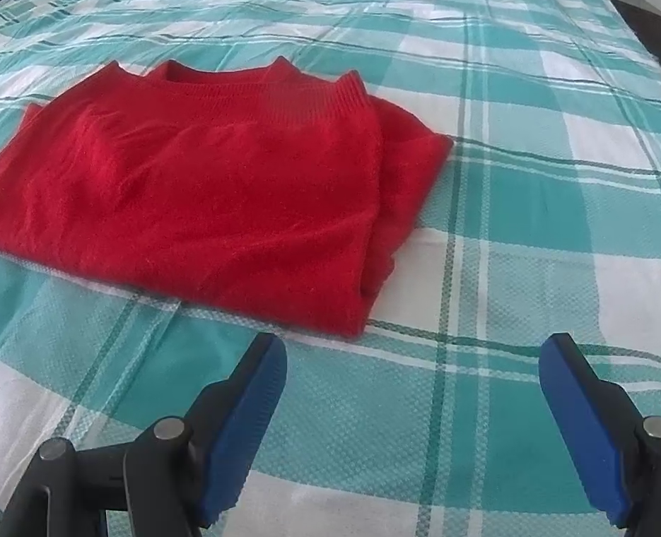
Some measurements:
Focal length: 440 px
In this image, is the point at (242,285) over 100 mm away from the camera?
[A] Yes [B] No
[A]

Work out how far the plaid bedspread located at (546,236) is from the camera's viewpoint.
[A] 261 mm [B] 163 mm
[A]

Taking the point at (323,350) as the closer one, how much farther is the red sweater located at (193,193)?
[A] 60 mm [B] 16 mm [C] 31 mm
[A]

Checking: how far is the point at (552,212) from my camera right now?
[A] 394 mm [B] 188 mm [C] 130 mm [D] 272 mm
[D]

